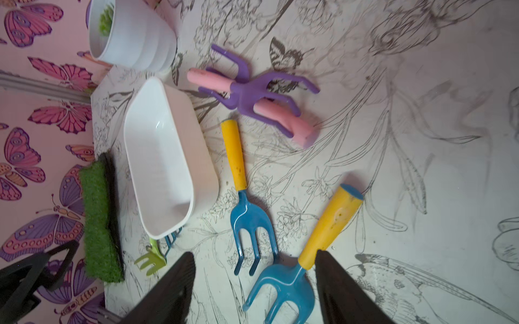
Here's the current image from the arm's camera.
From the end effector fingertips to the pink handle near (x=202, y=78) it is 26.8 centimeters.
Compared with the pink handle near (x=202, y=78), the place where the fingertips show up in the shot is lower.
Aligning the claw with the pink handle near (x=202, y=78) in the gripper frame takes 8.4 centimeters left and 6.6 centimeters up.
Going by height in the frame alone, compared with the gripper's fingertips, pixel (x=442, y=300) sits lower.
